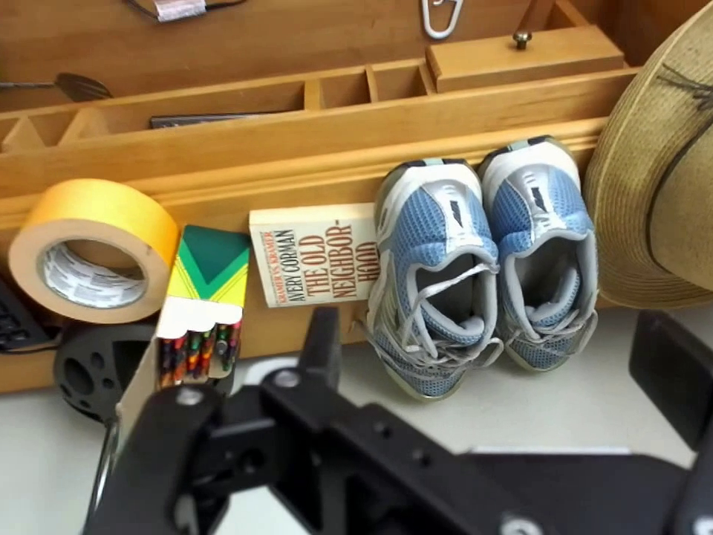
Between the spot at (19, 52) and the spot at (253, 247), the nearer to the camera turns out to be the spot at (253, 247).
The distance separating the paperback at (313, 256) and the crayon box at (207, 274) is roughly 9.4 centimeters.
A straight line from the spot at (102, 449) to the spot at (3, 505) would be 11.6 centimeters long.
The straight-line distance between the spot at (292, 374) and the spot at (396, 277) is 31.3 centimeters.
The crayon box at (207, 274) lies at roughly 43.5 centimeters from the camera.
